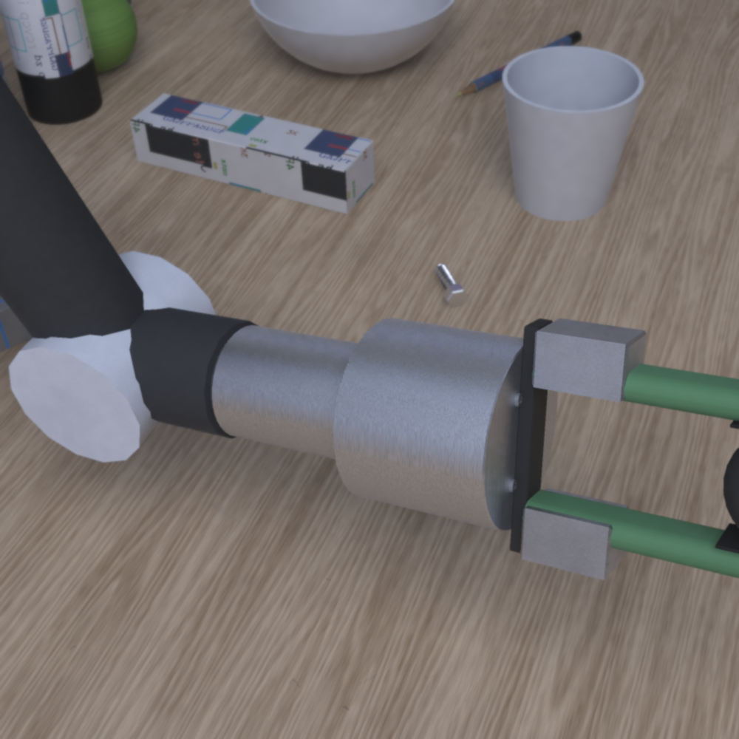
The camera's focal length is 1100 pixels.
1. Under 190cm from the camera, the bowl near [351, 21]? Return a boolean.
True
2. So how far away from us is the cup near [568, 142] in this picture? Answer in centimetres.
About 69.7cm
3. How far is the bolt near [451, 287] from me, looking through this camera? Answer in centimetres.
About 67.9cm
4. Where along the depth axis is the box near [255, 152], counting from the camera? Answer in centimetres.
About 76.5cm
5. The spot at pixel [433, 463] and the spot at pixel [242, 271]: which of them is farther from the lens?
The spot at pixel [242, 271]
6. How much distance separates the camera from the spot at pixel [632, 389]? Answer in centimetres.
About 38.2cm
